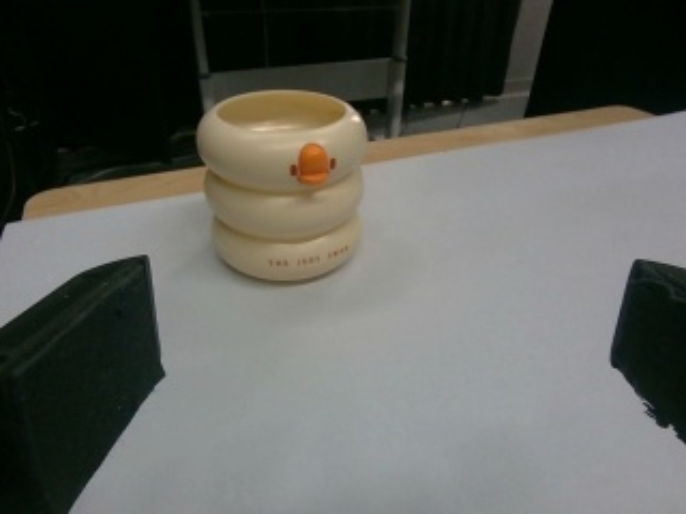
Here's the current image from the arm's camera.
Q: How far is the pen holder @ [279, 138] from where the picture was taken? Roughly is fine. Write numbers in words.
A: twenty-five centimetres
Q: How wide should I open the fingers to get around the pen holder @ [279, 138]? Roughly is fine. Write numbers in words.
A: ten centimetres
